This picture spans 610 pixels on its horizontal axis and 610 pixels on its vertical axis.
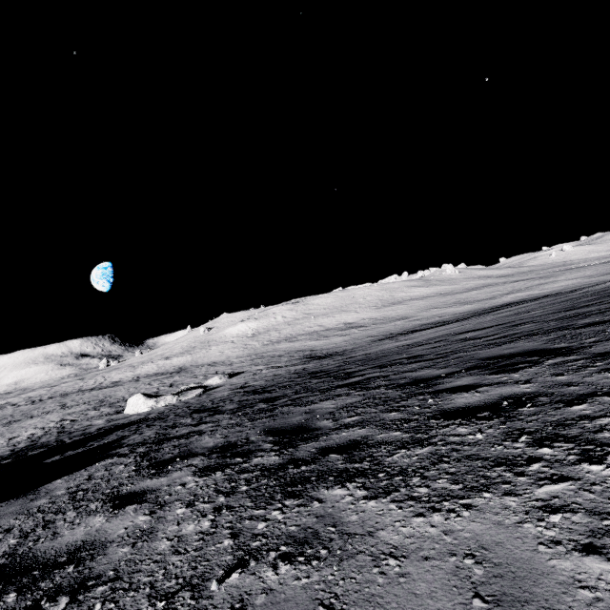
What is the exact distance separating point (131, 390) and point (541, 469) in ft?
133

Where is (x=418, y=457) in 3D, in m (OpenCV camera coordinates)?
(0.90, 1.20, 2.41)

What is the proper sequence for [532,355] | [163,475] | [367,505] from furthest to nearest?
1. [532,355]
2. [163,475]
3. [367,505]

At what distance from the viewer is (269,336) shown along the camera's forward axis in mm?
58531

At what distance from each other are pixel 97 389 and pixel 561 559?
55666 mm

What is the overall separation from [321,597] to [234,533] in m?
0.90

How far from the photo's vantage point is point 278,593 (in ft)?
4.65

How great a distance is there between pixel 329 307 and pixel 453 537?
70829 millimetres

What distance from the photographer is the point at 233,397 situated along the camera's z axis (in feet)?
38.4

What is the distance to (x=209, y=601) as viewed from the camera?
1476 millimetres

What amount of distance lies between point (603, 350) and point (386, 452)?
3.57 m

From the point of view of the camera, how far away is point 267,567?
1.61 m

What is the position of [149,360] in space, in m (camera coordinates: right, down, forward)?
(-36.40, 13.03, 71.25)

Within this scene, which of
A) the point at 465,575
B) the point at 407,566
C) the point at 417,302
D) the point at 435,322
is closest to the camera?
the point at 465,575

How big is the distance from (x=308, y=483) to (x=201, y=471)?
5.55 feet

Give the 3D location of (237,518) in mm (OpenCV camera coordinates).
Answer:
(-484, 1542, 2197)

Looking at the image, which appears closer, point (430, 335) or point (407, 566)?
point (407, 566)

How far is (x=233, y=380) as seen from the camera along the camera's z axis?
24391mm

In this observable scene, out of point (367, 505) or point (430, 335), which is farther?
point (430, 335)

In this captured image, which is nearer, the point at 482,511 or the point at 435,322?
the point at 482,511

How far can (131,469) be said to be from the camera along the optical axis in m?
4.55

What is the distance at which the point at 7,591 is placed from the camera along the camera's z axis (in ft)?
6.79

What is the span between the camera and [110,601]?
1666mm
